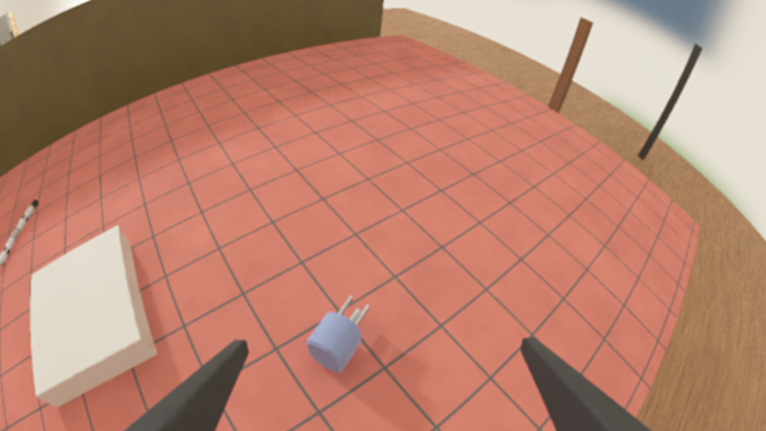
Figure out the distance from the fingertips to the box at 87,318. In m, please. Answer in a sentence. From the fingertips, the distance to the box at 87,318 comes to 0.23 metres.
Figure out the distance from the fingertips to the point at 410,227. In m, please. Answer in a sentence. From the fingertips, the distance to the point at 410,227 comes to 0.19 metres.
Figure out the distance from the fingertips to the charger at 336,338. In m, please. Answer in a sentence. From the fingertips, the distance to the charger at 336,338 comes to 0.07 metres.
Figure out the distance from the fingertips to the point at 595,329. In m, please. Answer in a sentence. From the fingertips, the distance to the point at 595,329 comes to 0.22 metres.
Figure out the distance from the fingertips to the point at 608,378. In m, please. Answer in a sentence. From the fingertips, the distance to the point at 608,378 comes to 0.22 metres.
